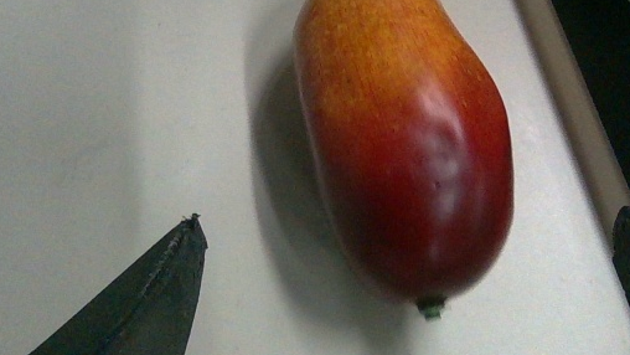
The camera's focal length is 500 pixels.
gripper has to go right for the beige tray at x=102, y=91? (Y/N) N.
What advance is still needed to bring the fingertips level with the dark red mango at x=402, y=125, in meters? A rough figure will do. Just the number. 0.03
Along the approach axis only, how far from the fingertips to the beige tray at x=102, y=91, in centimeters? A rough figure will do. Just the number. 9
